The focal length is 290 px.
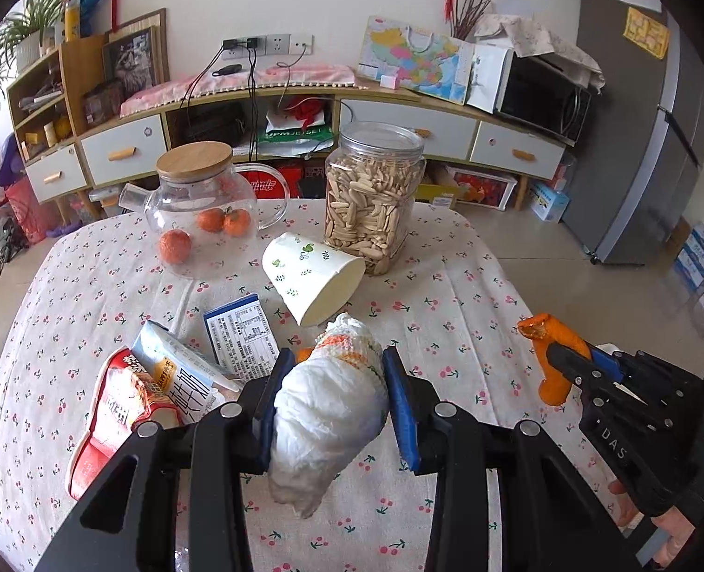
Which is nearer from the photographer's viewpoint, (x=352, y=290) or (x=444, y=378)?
(x=444, y=378)

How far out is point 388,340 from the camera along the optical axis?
27.2cm

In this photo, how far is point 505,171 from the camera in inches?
40.47

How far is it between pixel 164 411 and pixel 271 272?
16.5 centimetres

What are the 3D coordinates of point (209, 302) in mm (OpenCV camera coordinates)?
(-148, 18, 273)

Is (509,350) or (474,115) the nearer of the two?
(509,350)

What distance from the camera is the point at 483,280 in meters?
0.350

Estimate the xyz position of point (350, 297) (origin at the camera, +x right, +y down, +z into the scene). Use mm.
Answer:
(-2, 11, 296)

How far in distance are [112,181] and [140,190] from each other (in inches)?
32.89

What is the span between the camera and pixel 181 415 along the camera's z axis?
0.169 metres

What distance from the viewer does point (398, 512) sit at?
0.542ft

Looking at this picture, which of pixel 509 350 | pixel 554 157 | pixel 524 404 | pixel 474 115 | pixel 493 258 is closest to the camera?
pixel 524 404

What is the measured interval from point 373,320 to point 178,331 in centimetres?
19.7

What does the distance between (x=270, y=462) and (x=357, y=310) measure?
22.6 cm

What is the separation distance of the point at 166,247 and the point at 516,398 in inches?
16.34

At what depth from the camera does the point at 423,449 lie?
0.067 metres

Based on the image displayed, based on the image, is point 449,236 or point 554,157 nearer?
point 449,236

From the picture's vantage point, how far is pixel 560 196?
1.049 metres

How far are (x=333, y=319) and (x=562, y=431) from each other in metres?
0.279

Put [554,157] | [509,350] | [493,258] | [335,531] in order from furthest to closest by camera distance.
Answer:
[554,157], [493,258], [509,350], [335,531]

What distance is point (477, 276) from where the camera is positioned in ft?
1.147

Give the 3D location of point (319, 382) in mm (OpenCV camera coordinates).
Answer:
(-10, 30, 85)

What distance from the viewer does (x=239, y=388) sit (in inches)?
7.03
